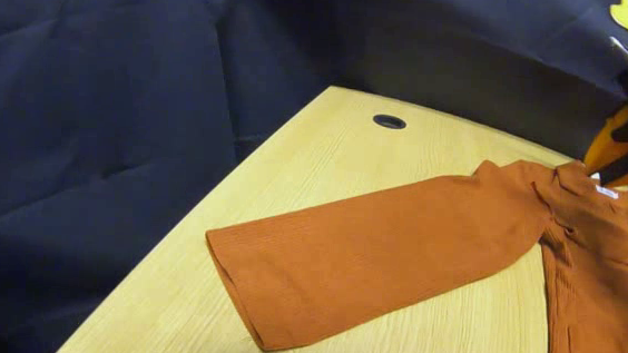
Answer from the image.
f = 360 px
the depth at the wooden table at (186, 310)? 21.7 centimetres
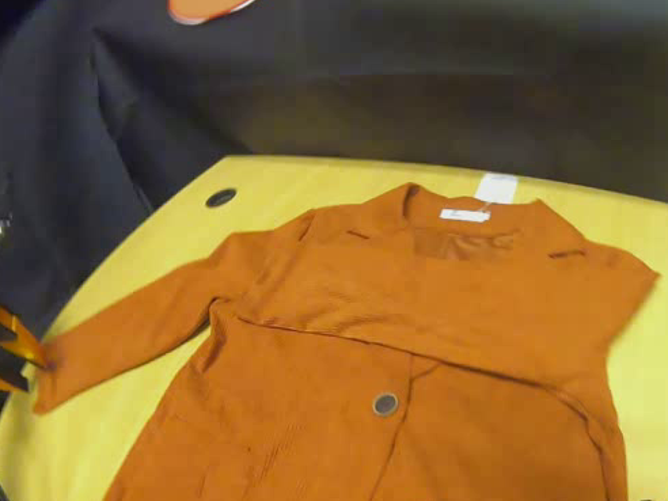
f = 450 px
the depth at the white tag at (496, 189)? 54.1 centimetres
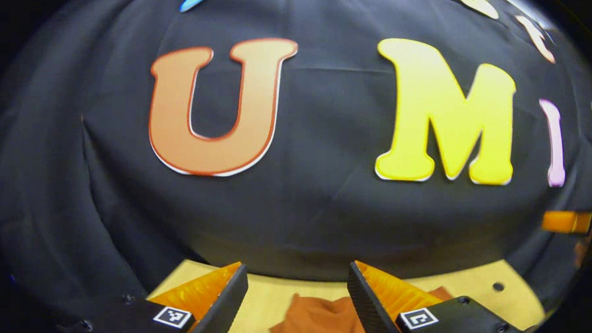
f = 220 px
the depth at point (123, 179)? 40.4 centimetres
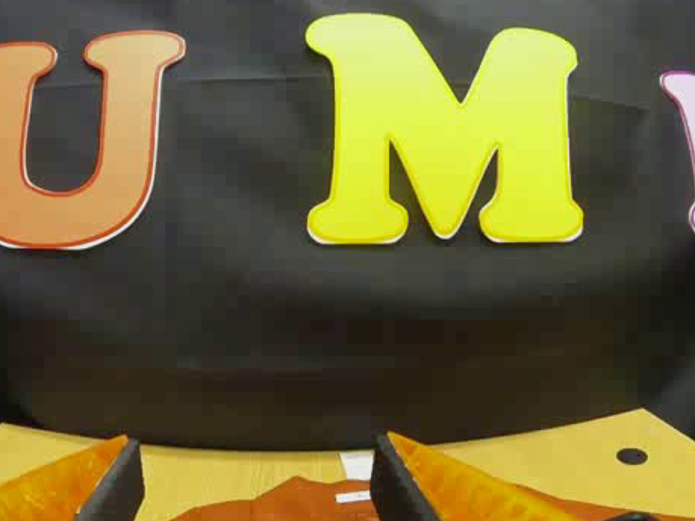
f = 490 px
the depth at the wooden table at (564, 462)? 56.9 centimetres
